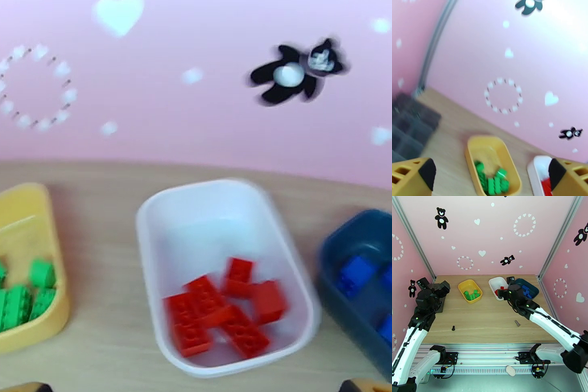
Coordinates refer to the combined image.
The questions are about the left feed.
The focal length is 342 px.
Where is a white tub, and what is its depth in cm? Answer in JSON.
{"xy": [212, 214], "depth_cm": 47.9}
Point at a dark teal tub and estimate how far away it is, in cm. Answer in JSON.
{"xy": [382, 234], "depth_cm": 42.3}
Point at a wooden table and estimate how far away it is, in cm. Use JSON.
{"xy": [125, 386], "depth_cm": 34.8}
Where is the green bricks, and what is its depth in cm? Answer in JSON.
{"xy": [12, 295], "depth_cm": 38.5}
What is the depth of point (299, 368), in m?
0.351
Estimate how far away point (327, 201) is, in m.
0.508
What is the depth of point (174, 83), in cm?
46.0
